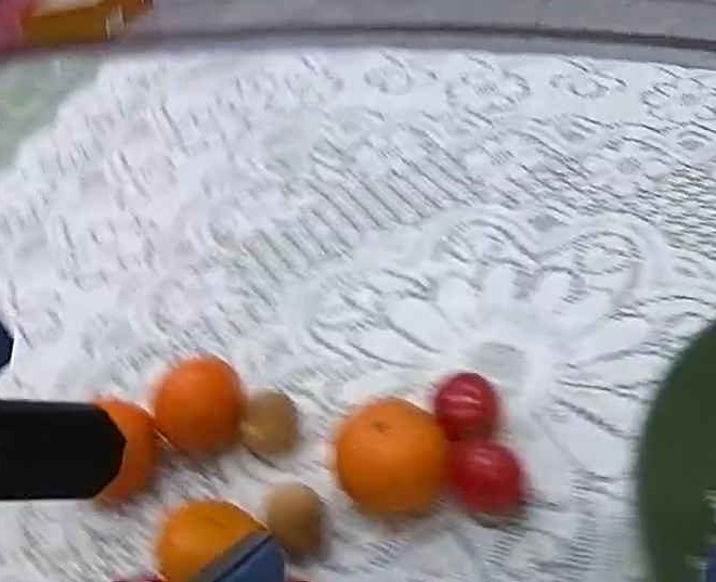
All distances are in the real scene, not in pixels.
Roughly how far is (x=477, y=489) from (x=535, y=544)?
3.2cm

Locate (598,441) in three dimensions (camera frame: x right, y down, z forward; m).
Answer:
(0.101, 0.063, 0.328)

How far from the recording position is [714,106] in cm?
50.6

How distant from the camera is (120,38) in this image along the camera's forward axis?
2004 millimetres

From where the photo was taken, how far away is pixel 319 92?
61.0 cm

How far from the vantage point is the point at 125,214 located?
1.759 feet

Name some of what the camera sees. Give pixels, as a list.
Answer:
- lace tablecloth (510, 192)

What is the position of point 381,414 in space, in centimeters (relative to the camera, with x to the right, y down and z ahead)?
(0.9, 4.8, 31.6)

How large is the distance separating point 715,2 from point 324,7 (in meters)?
0.888

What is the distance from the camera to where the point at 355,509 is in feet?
1.075

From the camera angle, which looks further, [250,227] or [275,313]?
[250,227]

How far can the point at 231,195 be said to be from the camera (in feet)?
1.719

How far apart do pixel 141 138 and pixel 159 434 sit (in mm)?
324

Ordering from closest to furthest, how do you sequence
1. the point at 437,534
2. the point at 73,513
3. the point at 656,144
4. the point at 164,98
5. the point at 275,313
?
the point at 437,534 → the point at 73,513 → the point at 275,313 → the point at 656,144 → the point at 164,98

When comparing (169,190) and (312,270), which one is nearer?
(312,270)

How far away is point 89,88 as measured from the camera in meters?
0.718

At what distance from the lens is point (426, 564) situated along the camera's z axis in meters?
0.302

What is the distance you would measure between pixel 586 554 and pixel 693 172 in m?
0.264
